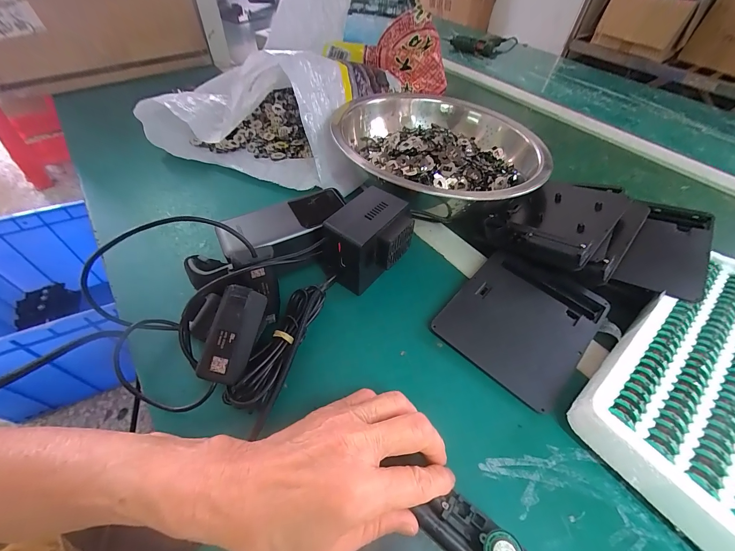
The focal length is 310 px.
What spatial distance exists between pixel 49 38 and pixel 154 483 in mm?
814

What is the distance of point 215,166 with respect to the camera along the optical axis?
1.466 feet

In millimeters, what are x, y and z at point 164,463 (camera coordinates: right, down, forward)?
(-120, 111, 187)

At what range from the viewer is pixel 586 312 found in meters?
0.29

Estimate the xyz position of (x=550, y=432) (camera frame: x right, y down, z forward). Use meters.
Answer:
(0.137, 0.117, 0.234)

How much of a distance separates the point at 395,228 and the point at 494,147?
0.28 meters

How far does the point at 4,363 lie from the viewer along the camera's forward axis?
731 millimetres

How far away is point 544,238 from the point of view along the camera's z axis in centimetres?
30.7

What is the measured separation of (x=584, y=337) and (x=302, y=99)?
1.217 feet

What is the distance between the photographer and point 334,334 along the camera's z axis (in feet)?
0.93

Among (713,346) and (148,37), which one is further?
(148,37)

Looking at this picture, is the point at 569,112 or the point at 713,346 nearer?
the point at 713,346

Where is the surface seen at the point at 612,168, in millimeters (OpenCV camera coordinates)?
(384, -167, 493)

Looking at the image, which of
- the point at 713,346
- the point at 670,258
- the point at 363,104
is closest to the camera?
the point at 713,346

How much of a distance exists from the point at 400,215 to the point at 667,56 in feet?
6.06

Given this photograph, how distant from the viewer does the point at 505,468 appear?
22.1 cm

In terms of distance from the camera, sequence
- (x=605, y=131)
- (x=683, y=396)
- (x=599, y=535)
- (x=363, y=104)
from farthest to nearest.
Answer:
(x=605, y=131) > (x=363, y=104) > (x=683, y=396) > (x=599, y=535)

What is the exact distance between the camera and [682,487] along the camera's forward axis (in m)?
0.18

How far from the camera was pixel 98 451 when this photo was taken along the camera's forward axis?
0.20 m

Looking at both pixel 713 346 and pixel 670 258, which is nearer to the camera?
pixel 713 346

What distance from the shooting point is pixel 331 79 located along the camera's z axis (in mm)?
390

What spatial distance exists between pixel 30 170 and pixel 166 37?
1550 millimetres

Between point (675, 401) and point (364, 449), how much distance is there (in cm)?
22.8
